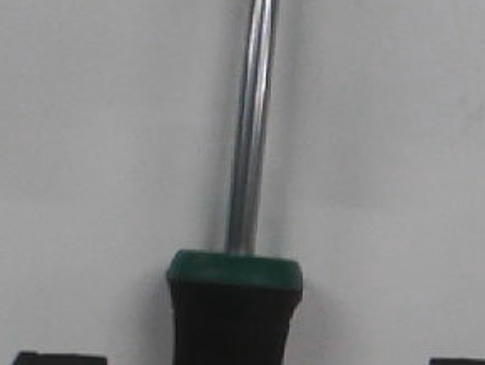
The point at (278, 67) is 0.0 cm above the work surface.
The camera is 17.8 cm above the work surface.
